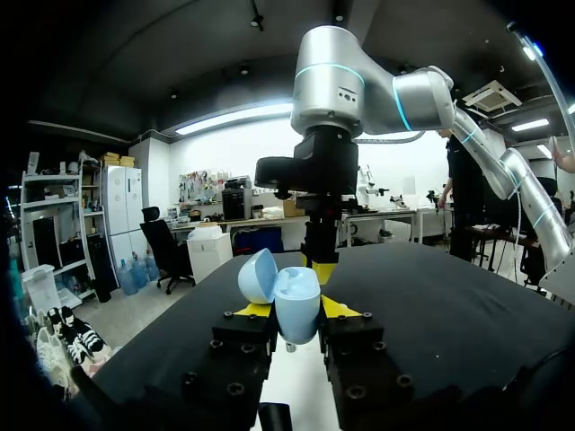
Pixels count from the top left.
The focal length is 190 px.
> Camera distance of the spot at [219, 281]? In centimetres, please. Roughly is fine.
43 centimetres or so.
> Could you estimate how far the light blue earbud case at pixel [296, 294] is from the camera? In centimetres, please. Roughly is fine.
Roughly 10 centimetres.
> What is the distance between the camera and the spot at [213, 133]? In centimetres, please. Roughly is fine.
About 298 centimetres.
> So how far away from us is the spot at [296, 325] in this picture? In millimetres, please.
Around 94 millimetres.
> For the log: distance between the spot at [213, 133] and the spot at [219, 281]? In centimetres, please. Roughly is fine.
About 348 centimetres apart.
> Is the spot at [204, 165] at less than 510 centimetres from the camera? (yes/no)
yes
